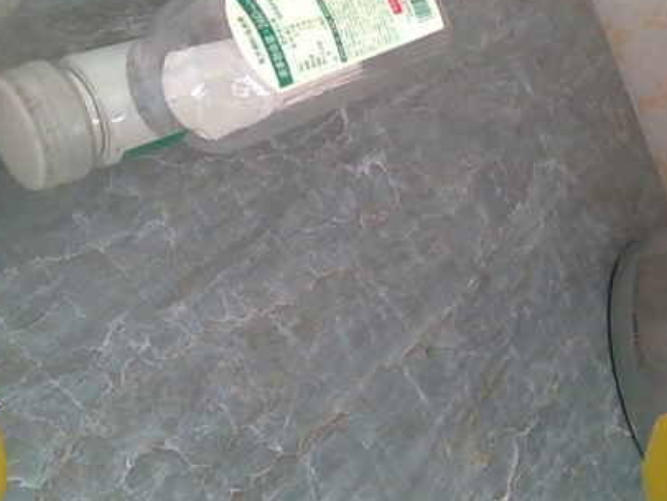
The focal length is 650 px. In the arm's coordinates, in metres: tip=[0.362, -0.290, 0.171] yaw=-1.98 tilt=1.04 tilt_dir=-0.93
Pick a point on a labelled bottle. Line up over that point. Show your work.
Labelled bottle: pixel (244, 60)
Where the gripper would land: (16, 457)
Gap right in the picture ~ 0.039 m
Gap up in the picture ~ 0.132 m
Picture right, in the arm's axes = (cos(yaw), sin(yaw)) = (cos(-1.98), sin(-1.98)) = (-0.398, -0.917)
Picture up, in the arm's axes = (-sin(yaw), cos(yaw)) = (0.917, -0.398)
Move = gap right * picture right + gap up * picture up = 0.039 * (-0.398, -0.917) + 0.132 * (0.917, -0.398) = (0.106, -0.088) m
Target = tip + move = (0.362, -0.290) + (0.106, -0.088) = (0.468, -0.378) m
Distance to move = sqrt(0.106**2 + (-0.088)**2) = 0.138 m
Lined up to begin with (within 0.02 m)? 0.138 >= 0.02, so no
